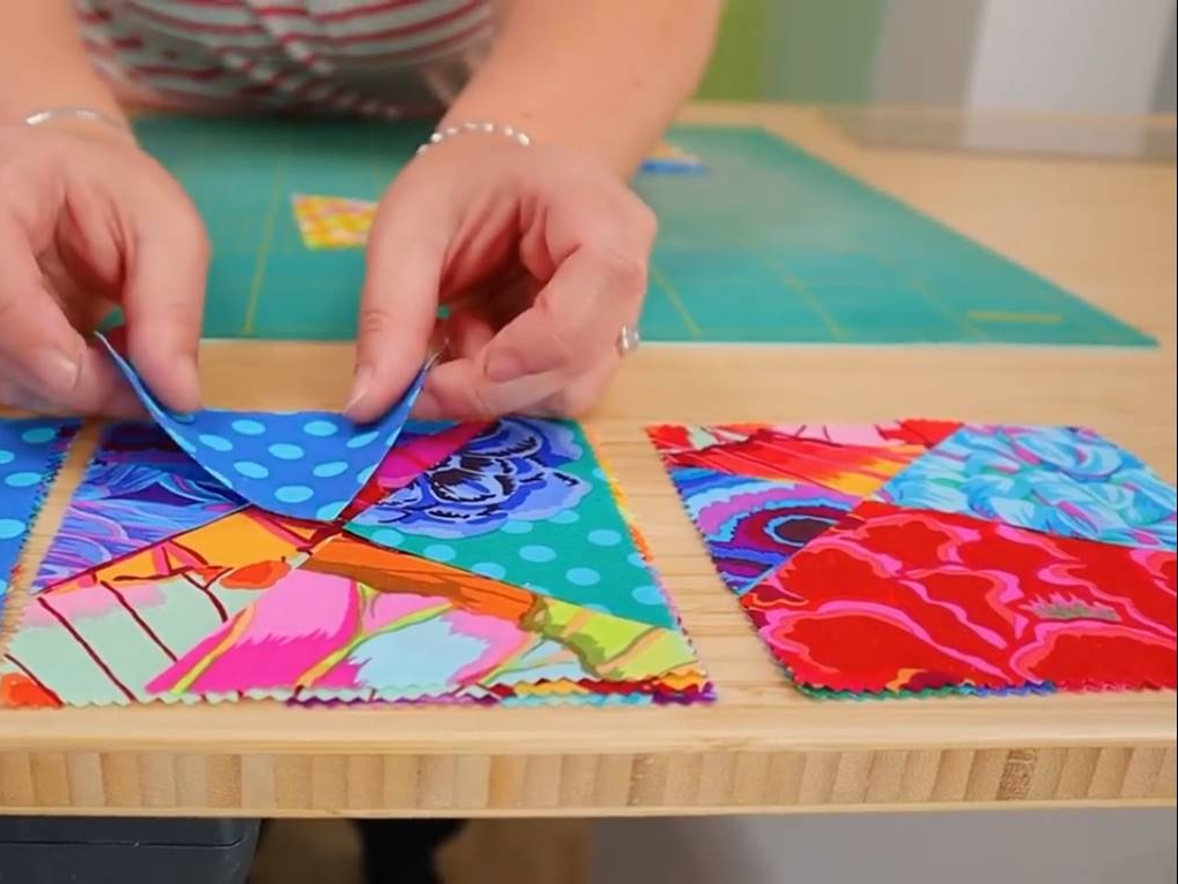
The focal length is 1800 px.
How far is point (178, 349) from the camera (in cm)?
53.4
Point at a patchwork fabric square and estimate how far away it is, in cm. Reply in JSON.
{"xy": [374, 592], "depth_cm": 45.7}
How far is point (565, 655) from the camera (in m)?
0.436
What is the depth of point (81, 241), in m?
0.564
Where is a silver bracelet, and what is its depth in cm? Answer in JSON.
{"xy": [476, 128], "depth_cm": 61.3}
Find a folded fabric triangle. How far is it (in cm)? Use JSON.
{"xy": [281, 449], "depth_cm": 53.1}
